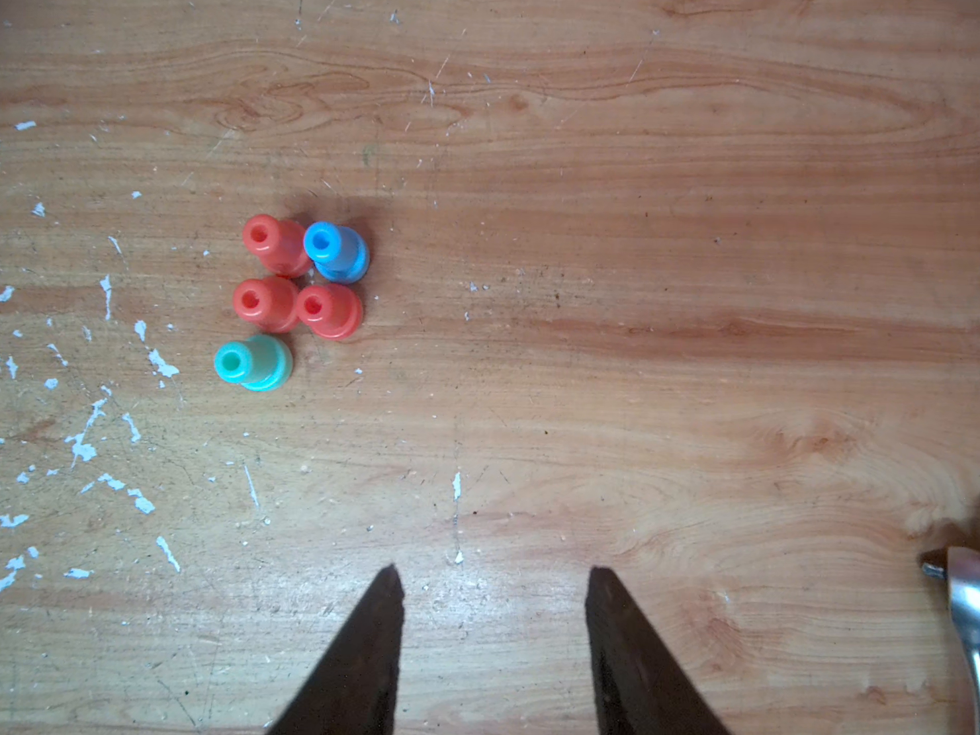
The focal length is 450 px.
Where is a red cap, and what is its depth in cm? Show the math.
Position in the image: (274, 238)
Opposite edges: (271, 272), (283, 220)
Apparent size = √((283 - 271)² + (272 - 220)²) = 53 px
Actual size ≈ 2.4 cm
Depth = focal length × actual size / apparent size = 450 × 2.4 / 53 = 20.4 cm
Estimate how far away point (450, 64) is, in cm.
24.0
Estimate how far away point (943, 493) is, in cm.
23.4
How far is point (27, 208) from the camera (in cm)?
23.2
